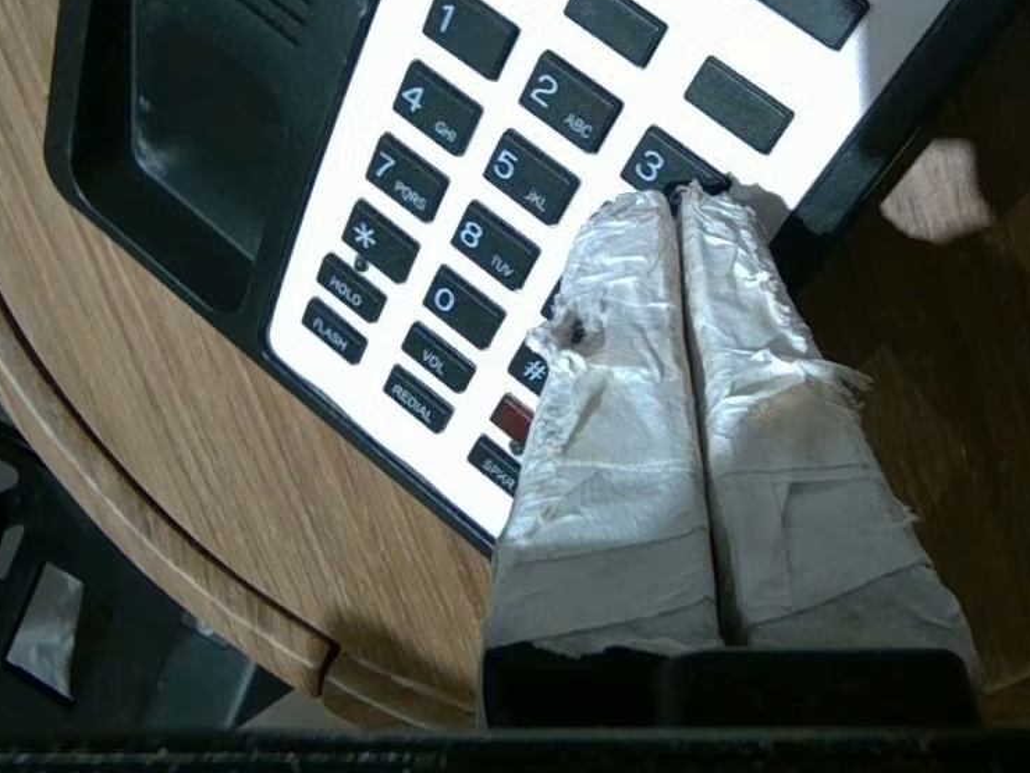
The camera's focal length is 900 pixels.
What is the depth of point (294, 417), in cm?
23.3
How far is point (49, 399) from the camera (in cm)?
26.9
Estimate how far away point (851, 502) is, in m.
0.078
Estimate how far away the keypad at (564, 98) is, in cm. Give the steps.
Real size ≈ 1.4 cm
Endpoints: (530, 75), (608, 129)
Size in pixels = √((608 - 530)² + (129 - 75)²) = 95 px
Depth = focal length · real size / size in pixels = 900 · 1.4 / 95 = 13.3 cm
